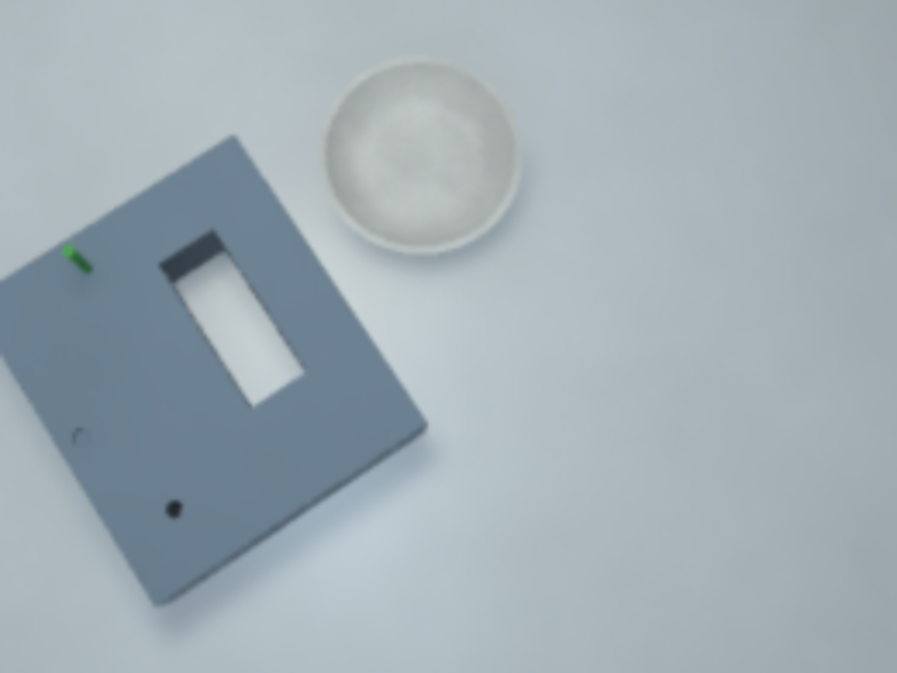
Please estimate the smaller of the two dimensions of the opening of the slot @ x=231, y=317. 2.6 centimeters
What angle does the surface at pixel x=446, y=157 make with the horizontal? 0 degrees
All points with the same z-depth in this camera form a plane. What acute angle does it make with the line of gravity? 81 degrees
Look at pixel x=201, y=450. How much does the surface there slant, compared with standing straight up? 90 degrees
